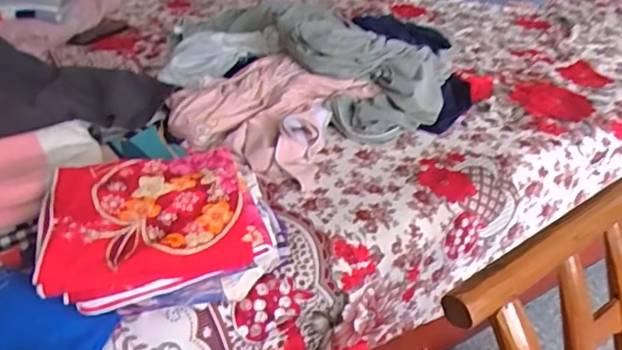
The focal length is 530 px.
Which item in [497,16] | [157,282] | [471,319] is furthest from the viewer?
[497,16]

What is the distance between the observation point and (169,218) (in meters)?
0.582

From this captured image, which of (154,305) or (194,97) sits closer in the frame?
(154,305)

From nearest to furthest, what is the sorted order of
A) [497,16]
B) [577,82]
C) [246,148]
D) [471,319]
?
[471,319]
[246,148]
[577,82]
[497,16]

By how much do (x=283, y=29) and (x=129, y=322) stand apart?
2.132 feet

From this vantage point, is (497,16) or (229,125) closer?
(229,125)

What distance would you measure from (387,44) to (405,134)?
167mm

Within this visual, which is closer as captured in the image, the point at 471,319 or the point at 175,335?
the point at 471,319

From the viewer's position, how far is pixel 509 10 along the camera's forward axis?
1.403 metres

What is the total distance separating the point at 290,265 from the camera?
0.656 meters

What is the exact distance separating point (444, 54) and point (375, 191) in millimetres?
522

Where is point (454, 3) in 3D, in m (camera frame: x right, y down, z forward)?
(0.396, -0.473, 1.465)

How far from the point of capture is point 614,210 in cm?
53.6

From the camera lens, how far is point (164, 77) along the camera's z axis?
1.015 meters

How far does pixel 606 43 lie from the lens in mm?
1193

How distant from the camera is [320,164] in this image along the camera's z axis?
83.2 cm

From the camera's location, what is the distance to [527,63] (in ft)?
3.718

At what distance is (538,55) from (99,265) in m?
1.015

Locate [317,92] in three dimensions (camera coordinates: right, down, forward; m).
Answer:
(0.011, -0.143, 0.923)

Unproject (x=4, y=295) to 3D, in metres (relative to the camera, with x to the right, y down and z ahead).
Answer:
(-0.318, 0.125, 0.550)

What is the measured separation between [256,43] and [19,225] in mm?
587

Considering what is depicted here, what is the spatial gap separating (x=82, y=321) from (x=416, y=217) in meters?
0.435

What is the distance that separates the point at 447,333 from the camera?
2.861ft
